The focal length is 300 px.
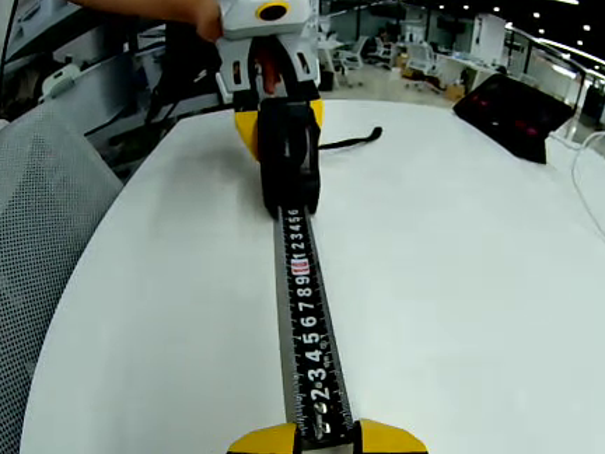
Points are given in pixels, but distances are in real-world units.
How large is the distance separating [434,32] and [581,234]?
19.461ft

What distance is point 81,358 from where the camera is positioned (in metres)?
0.139

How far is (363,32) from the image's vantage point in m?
4.657

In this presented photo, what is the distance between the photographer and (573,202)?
280mm

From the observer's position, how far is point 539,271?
184 millimetres

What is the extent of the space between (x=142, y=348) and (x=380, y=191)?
0.757 ft

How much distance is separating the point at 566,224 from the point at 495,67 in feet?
18.190

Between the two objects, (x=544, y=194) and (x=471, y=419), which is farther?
(x=544, y=194)

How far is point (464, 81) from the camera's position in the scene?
3.693 m

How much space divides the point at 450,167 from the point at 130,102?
4.350 ft

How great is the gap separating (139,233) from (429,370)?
248 mm

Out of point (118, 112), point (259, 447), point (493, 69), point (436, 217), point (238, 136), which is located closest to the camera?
point (259, 447)

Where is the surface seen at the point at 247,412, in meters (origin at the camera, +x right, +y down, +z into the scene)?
(-0.029, 0.087, 0.120)

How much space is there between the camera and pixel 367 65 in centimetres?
476.6

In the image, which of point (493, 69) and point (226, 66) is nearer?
point (226, 66)

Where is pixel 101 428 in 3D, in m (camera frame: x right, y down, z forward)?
(-0.115, 0.101, 0.106)

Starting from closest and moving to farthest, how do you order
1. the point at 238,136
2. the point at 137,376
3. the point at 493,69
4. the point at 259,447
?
the point at 259,447, the point at 137,376, the point at 238,136, the point at 493,69

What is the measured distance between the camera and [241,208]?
253 millimetres

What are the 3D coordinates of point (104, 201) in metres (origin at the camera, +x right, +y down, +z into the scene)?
(-0.235, -0.041, 0.296)

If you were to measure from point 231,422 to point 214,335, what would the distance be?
0.052 m

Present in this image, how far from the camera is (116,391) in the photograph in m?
0.124

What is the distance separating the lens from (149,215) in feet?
0.847

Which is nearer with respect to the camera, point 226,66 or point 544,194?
point 226,66
